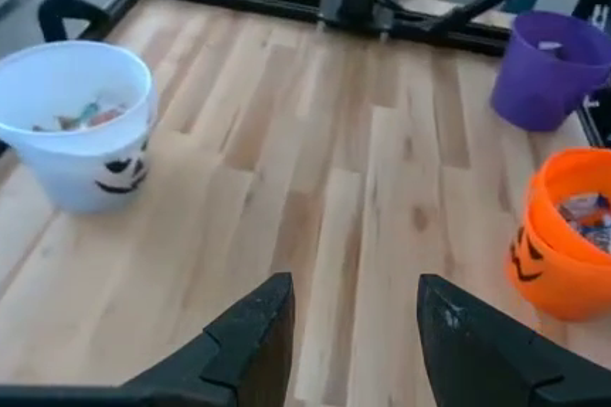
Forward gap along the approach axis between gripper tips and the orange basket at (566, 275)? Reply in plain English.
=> The forward distance from the fingertips along the approach axis to the orange basket at (566, 275) is 0.264 meters.
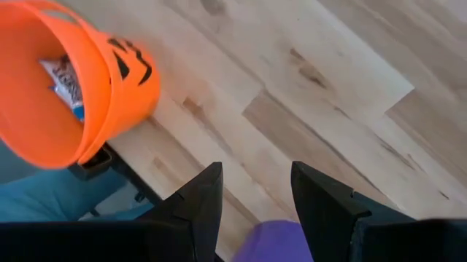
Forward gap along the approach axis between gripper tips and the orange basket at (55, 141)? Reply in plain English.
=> The forward distance from the fingertips along the approach axis to the orange basket at (55, 141) is 0.142 meters.
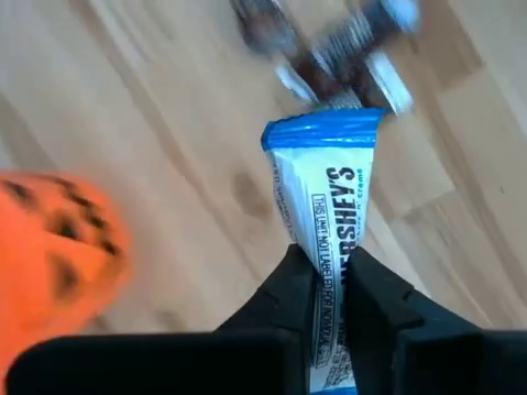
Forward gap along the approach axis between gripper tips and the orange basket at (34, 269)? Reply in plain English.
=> The forward distance from the fingertips along the approach axis to the orange basket at (34, 269) is 0.052 meters.
